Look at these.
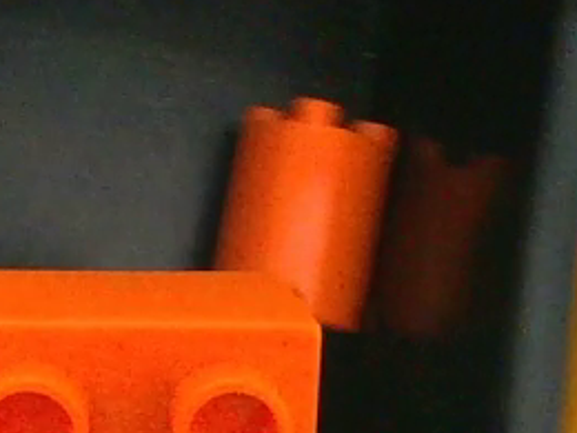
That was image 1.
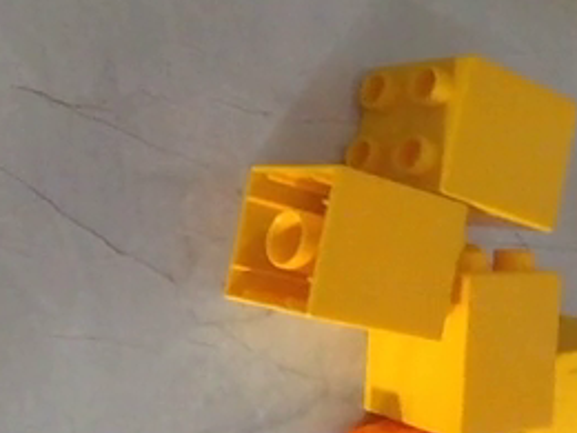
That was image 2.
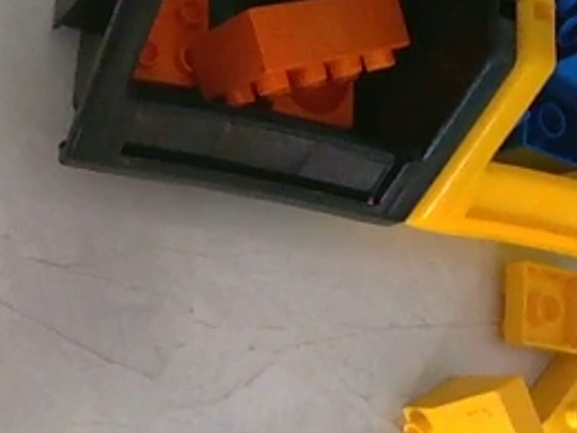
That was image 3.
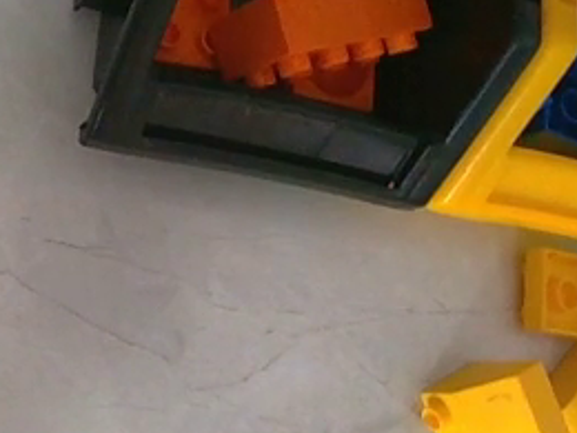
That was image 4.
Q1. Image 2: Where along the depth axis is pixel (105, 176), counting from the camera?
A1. Roughly 0.184 meters.

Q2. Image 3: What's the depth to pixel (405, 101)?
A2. Roughly 0.298 meters.

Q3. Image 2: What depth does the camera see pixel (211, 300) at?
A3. Roughly 0.201 meters.

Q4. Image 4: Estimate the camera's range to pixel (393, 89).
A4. Roughly 0.313 meters.

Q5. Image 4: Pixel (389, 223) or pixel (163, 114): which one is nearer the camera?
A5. Pixel (163, 114).

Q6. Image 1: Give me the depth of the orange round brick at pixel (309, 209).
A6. Roughly 0.177 meters.

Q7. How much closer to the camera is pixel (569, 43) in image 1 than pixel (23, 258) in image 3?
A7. 0.116 meters.

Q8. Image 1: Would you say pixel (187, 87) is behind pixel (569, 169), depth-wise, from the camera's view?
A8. Yes.

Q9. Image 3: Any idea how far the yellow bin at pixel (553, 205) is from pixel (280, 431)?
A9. Roughly 0.122 meters.

